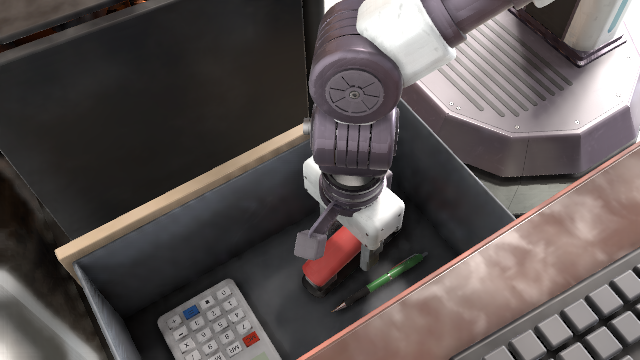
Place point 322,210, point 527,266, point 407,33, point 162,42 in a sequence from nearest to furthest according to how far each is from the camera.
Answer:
point 527,266 → point 407,33 → point 162,42 → point 322,210

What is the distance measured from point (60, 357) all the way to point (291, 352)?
12.49 inches

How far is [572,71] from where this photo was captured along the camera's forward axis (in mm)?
1137

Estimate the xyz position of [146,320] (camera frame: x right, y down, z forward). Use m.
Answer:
(-0.206, 0.167, 0.715)

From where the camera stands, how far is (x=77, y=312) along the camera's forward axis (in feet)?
3.487

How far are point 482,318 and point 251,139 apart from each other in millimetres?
449

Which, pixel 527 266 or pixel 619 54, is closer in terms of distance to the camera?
pixel 527 266

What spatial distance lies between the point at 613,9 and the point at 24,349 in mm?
1048

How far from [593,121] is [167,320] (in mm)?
807

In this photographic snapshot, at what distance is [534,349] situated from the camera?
33.7 cm

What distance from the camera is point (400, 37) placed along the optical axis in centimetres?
43.5

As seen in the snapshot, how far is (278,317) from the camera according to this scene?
714mm

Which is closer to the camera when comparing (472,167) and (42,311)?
(42,311)

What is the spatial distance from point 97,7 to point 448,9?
308 millimetres

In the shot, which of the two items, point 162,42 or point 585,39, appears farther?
point 585,39

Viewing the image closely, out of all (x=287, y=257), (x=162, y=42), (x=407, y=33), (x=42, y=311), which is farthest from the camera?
(x=42, y=311)

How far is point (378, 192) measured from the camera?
23.58 inches

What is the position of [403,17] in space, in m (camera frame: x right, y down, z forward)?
(0.060, -0.117, 0.433)

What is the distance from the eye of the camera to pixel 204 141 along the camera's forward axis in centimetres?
71.4

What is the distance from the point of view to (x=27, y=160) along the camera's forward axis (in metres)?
0.602

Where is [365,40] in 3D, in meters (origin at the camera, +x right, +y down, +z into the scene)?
(0.034, -0.103, 0.446)

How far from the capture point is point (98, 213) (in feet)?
2.354

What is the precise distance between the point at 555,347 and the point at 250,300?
1.466ft
